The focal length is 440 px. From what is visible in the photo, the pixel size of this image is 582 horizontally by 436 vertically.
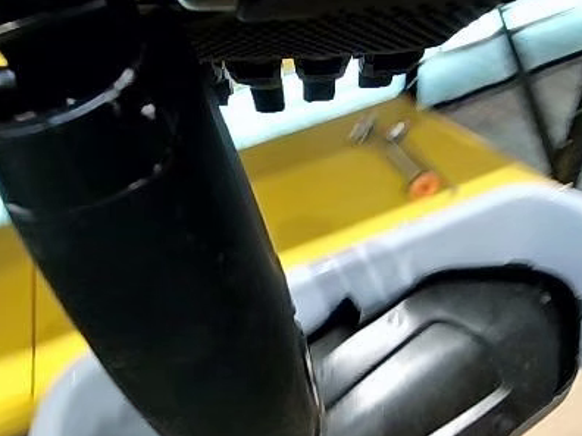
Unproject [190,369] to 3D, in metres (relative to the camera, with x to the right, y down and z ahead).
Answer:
(-0.017, 0.026, 0.076)

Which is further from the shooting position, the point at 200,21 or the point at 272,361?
the point at 272,361

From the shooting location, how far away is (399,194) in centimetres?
79.1

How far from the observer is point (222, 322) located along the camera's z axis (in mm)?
73

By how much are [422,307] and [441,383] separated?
0.176 feet

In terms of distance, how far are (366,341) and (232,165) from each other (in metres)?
0.272

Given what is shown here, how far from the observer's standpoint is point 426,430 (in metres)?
0.289

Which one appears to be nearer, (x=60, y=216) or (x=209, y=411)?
(x=60, y=216)

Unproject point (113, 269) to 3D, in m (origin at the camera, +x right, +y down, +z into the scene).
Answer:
(-0.024, 0.007, 0.061)

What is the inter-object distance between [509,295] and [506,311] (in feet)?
0.041

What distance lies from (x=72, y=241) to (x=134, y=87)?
22 millimetres

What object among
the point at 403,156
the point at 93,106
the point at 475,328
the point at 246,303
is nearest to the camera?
the point at 93,106

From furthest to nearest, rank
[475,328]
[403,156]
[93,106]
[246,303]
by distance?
[403,156] > [475,328] > [246,303] > [93,106]

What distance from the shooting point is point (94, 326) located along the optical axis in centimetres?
6.8

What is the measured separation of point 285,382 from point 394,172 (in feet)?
2.572

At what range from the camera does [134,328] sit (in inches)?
2.68

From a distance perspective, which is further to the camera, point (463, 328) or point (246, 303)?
point (463, 328)

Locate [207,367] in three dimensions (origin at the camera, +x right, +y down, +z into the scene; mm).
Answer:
(-15, 26, 77)

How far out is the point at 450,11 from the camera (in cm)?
6.1

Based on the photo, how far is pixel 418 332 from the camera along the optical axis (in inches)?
12.89

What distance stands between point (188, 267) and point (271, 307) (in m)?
0.023

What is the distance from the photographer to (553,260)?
0.335 m

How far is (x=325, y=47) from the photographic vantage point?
0.076 m
